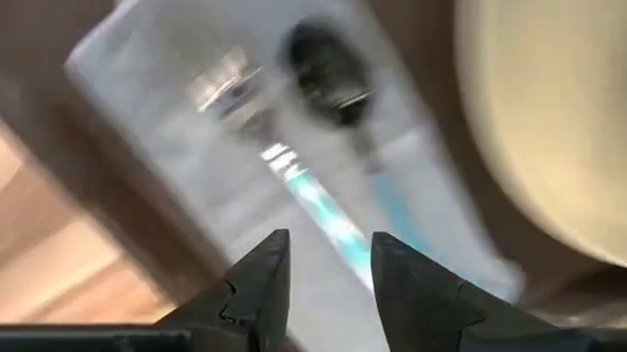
Operator: Which of the spot at pixel x=493, y=263 and the spot at pixel x=241, y=293 is the camera farther from? Answer in a sentence.
Robot: Between the spot at pixel x=493, y=263 and the spot at pixel x=241, y=293, the greater distance from the camera belongs to the spot at pixel x=493, y=263.
Operator: Estimate the camera's range to the spot at pixel x=249, y=137. Answer in a sentence.
Robot: The distance between the lens and the spot at pixel x=249, y=137 is 0.18 m.
Operator: Checking: how far is the spot at pixel x=249, y=137 from the spot at pixel x=475, y=207? Answer in a sentence.
Robot: Measured point to point, the spot at pixel x=249, y=137 and the spot at pixel x=475, y=207 are 0.12 m apart.
Operator: From the camera, how far is the spot at pixel x=456, y=44? Answer in a sentence.
Robot: The spot at pixel x=456, y=44 lies at roughly 0.17 m from the camera.
Operator: Depth to the spot at pixel x=97, y=264, please. Answer in a sentence.
Robot: Looking through the camera, the spot at pixel x=97, y=264 is about 0.22 m away.
Operator: Find the depth of the spot at pixel x=475, y=207. Answer in a sentence.
Robot: From the lens, the spot at pixel x=475, y=207 is about 0.20 m away.
Operator: How far is the spot at pixel x=76, y=250 from the spot at pixel x=493, y=263? Answer in a sentence.
Robot: The Euclidean distance from the spot at pixel x=76, y=250 to the spot at pixel x=493, y=263 measures 0.24 m.
